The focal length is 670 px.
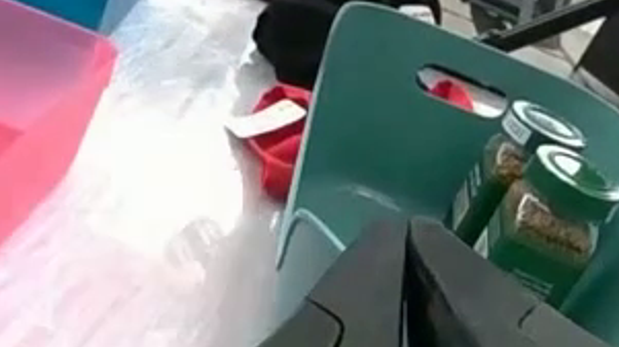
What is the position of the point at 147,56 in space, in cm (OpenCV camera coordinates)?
(-12.2, -8.9, 50.7)

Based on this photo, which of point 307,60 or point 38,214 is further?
point 307,60

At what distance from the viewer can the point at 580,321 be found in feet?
1.173

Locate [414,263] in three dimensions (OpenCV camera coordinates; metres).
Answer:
(0.014, 0.012, 0.089)

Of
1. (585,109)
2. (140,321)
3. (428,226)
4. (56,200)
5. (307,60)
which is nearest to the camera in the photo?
(428,226)

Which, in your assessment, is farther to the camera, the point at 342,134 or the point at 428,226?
the point at 342,134

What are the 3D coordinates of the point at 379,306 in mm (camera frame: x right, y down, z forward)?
(8, 15, 74)

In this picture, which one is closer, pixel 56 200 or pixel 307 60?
pixel 56 200

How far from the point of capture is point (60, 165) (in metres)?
0.344

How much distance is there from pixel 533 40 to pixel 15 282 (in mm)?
606

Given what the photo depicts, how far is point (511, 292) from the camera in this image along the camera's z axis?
0.249 ft

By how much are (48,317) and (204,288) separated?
72mm

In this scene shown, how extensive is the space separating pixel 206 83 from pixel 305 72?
0.093 metres

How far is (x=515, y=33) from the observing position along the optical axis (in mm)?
725

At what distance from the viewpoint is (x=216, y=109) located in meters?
0.478

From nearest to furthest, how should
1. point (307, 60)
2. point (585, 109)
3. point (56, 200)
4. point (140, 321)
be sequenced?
1. point (140, 321)
2. point (56, 200)
3. point (585, 109)
4. point (307, 60)

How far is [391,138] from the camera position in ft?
1.397

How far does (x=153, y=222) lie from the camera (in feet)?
1.160

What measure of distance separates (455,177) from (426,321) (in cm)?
35.6

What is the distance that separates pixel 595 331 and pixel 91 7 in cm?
35.7

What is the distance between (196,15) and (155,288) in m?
0.363

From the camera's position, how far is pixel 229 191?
15.75 inches

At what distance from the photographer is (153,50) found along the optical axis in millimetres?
522
